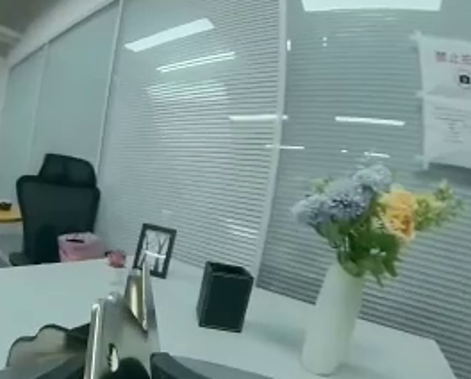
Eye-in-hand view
So how far away from us is the surface at (286, 58) in this picture in centimeters? Reply in plain English.
Answer: The camera sees the surface at (286, 58) at a depth of 116 cm.
What's the depth of the surface at (206, 61) in this frame in centimeters? Reply in plain English.
Answer: In this image, the depth of the surface at (206, 61) is roughly 132 cm.
What's the 3D distance the surface at (347, 142) to the surface at (286, 58) in centimeters? Reply in plain English.
Answer: Measured point to point, the surface at (347, 142) and the surface at (286, 58) are 43 cm apart.
What's the camera depth reading for the surface at (75, 11) in centimeters? Reply in plain English.
Answer: Seen from the camera, the surface at (75, 11) lies at a depth of 192 cm.
Along the viewing direction, how far away is the surface at (199, 233) in centimeters? Reply in plain English.
Answer: The surface at (199, 233) appears at a camera distance of 123 cm.
